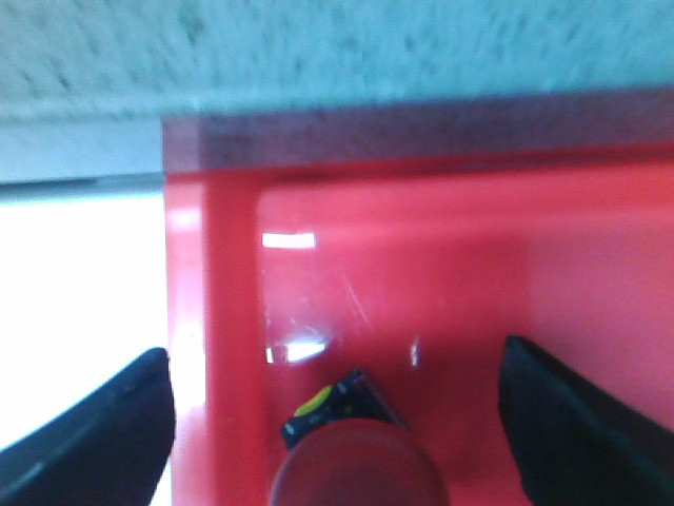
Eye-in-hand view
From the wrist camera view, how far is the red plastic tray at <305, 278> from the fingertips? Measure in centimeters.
About 6.9cm.
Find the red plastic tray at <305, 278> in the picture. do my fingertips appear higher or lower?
Lower.
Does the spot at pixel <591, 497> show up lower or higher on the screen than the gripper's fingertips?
Lower.
